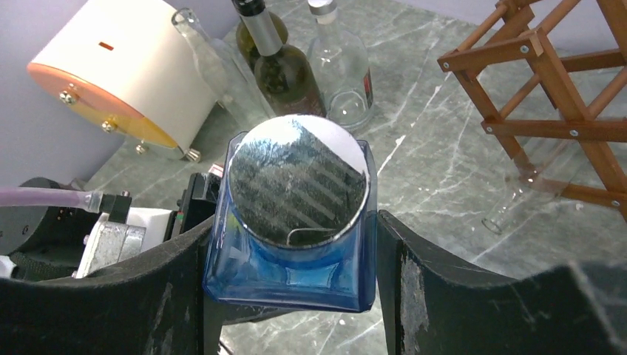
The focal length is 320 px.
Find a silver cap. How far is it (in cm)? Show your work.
Position in the image: (298, 180)
Opposite edges: (232, 197), (366, 166)
Apparent size = √((366 − 232)² + (197 − 166)²) = 138 px
Physical size ≈ 4.1 cm
Distance = focal length × physical size ÷ apparent size = 320 × 4.1 ÷ 138 = 9.5 cm
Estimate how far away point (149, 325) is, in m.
0.07
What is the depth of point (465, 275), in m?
0.07
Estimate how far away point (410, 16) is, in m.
0.65
